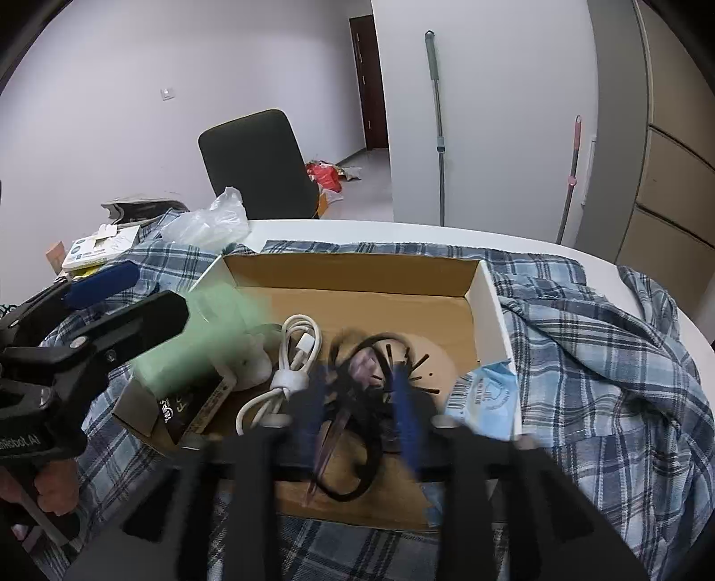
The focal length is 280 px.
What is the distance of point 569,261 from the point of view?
0.789ft

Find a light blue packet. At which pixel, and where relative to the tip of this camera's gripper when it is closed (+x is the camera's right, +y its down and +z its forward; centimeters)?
[485, 402], offset (5.7, 1.0, -2.2)

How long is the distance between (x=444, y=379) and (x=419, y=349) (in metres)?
0.027

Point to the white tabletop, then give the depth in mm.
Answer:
(402,230), 329 mm

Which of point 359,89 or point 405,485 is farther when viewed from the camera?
point 359,89

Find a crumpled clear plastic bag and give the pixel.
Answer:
(210, 224)

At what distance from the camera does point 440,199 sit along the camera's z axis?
1.195m

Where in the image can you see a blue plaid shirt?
[603, 358]

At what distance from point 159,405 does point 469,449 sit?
195 mm

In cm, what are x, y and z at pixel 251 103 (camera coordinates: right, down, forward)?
(-84.7, -157.5, 169.2)

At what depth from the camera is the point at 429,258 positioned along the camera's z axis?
0.209 meters

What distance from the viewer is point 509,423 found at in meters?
0.099

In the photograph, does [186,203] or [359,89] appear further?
[359,89]

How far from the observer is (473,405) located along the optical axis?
0.108 metres

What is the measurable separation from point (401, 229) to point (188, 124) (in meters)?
1.833

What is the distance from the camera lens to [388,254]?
214 mm

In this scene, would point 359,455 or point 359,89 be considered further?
point 359,89

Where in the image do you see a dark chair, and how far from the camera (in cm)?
[255,166], 86.7 cm

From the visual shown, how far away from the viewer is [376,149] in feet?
11.922

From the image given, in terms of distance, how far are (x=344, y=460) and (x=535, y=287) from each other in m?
0.222

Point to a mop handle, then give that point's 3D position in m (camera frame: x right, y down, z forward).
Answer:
(439,120), at (0.349, -0.751, 0.948)

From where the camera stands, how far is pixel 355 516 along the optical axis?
0.372ft

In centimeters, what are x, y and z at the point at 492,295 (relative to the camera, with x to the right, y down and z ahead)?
(9.1, -0.2, 16.9)
